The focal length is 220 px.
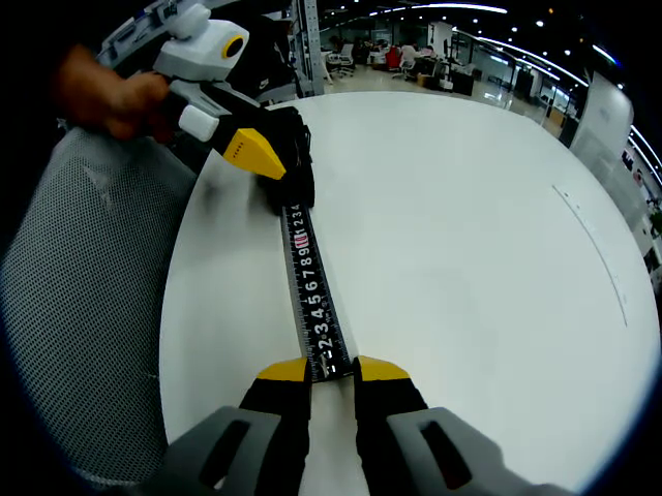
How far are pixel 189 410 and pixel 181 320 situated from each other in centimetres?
7.6

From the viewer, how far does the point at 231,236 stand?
191mm

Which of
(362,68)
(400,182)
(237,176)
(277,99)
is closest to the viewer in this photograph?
(400,182)

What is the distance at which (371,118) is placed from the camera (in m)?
0.330

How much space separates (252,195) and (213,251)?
0.253ft

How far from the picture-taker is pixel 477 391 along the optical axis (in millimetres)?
104

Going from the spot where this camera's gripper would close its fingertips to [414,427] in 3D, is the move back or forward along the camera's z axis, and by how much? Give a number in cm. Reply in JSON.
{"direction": "back", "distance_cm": 7.7}

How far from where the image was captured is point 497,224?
182 mm

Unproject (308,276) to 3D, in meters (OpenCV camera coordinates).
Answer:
(-0.018, 0.014, 0.147)

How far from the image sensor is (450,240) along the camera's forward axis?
17.4 cm

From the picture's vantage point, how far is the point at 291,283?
0.159 m

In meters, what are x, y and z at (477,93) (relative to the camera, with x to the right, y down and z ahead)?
(3.074, -3.516, 2.966)

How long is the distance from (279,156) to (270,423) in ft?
0.560

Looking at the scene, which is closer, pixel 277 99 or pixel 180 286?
pixel 180 286

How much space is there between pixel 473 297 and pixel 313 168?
212mm

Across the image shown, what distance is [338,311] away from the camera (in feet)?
0.478

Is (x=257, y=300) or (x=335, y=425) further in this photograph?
(x=257, y=300)

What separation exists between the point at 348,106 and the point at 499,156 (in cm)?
30.6

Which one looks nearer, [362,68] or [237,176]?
[237,176]

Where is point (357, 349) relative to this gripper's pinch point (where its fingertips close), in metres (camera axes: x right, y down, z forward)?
(0.010, -0.002, 0.005)

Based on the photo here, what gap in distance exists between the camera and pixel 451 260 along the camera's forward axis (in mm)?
162

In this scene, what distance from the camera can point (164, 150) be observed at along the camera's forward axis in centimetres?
21.6

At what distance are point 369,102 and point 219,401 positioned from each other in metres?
0.540

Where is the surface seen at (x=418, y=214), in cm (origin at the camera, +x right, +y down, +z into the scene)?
(7.8, -3.9, 19.2)

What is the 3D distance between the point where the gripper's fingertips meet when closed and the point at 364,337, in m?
0.020

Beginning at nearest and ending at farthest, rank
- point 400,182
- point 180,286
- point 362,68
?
point 180,286 → point 400,182 → point 362,68

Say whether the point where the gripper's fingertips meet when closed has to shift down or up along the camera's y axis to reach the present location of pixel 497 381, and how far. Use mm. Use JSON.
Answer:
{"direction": "down", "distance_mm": 28}
